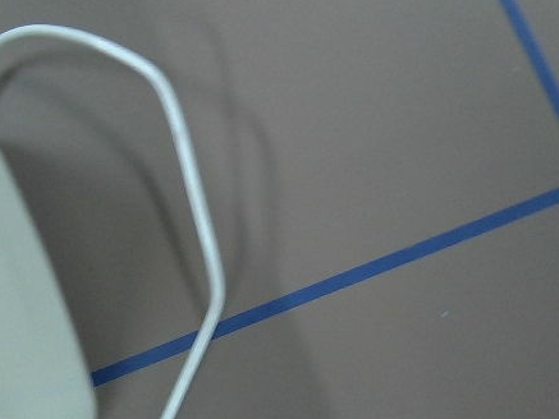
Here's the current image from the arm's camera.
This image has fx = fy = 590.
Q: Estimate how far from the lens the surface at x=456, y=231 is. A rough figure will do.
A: 16 in
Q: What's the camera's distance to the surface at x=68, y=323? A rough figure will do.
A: 14 in
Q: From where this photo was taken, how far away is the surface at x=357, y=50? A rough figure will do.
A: 16 in
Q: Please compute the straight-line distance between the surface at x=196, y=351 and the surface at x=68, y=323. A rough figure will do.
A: 3 in
